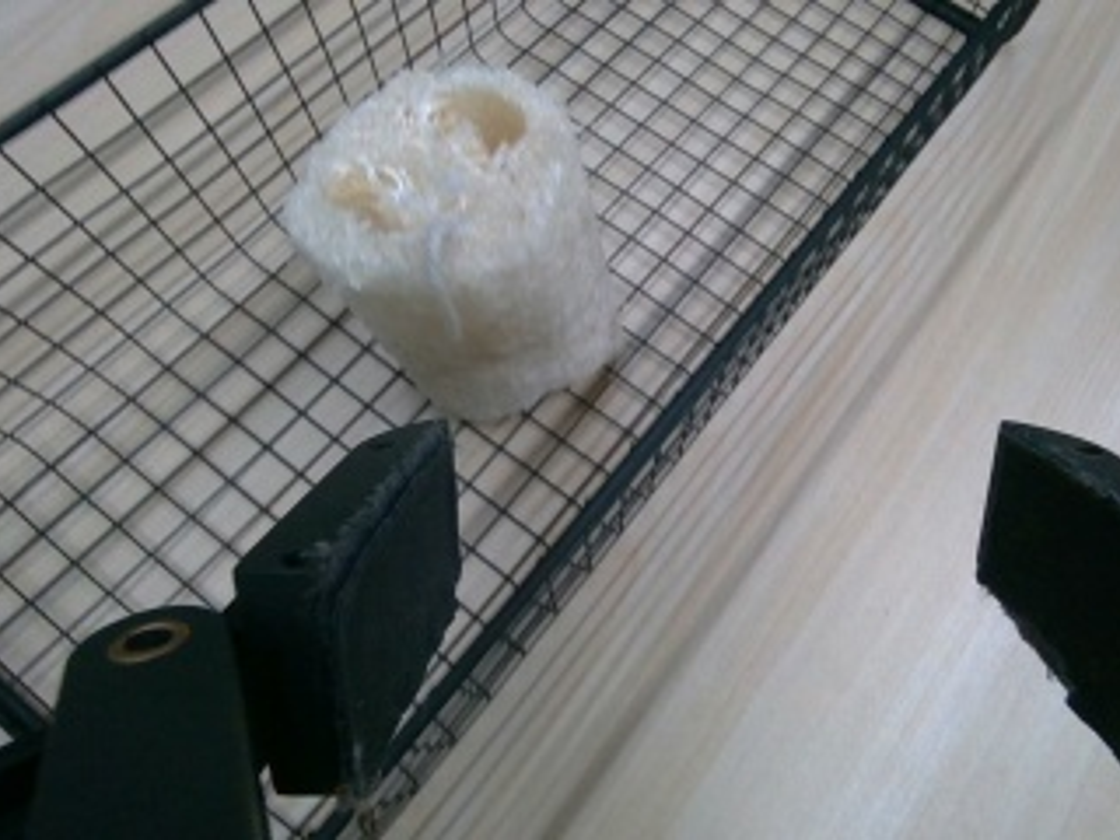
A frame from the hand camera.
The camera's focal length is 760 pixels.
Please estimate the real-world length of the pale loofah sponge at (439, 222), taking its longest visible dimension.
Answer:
8.5 cm.
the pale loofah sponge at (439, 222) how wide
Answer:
5.6 cm.
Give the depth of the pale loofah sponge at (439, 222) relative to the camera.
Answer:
14.3 cm.
